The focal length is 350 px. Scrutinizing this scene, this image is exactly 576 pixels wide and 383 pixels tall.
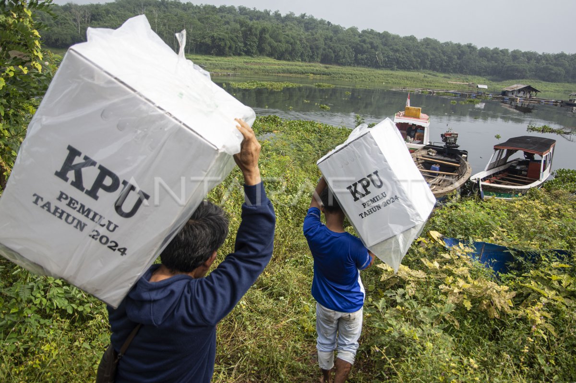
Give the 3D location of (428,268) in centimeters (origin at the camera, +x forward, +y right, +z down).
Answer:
(329, 133, 73)

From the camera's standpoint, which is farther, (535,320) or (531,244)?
(531,244)

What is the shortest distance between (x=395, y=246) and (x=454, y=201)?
617 cm

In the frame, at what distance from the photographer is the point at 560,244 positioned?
11.9ft

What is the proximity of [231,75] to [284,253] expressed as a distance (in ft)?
129

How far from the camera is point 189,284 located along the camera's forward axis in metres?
1.16

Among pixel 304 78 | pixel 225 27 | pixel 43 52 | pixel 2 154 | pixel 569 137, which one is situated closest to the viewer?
pixel 2 154

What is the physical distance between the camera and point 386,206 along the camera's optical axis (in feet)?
5.98

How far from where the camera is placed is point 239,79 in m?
36.2

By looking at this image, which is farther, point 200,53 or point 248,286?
point 200,53

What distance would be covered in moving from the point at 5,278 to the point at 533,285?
158 inches

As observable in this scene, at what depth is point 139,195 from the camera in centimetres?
101

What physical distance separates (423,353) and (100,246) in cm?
201

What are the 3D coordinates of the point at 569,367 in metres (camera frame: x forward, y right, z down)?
(2.30, 1.86, 1.17)

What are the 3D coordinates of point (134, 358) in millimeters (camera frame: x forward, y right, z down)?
(1188, -526, 573)

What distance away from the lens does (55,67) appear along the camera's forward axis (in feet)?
11.6

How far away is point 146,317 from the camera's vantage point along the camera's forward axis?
1.09 metres

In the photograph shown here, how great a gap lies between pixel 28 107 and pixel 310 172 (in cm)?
599

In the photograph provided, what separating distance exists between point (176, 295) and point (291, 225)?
3.35 meters

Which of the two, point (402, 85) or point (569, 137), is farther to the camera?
point (402, 85)

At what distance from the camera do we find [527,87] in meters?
43.3

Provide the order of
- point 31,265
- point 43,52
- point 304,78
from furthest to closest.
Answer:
point 304,78 > point 43,52 > point 31,265

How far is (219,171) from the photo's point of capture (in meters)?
1.10
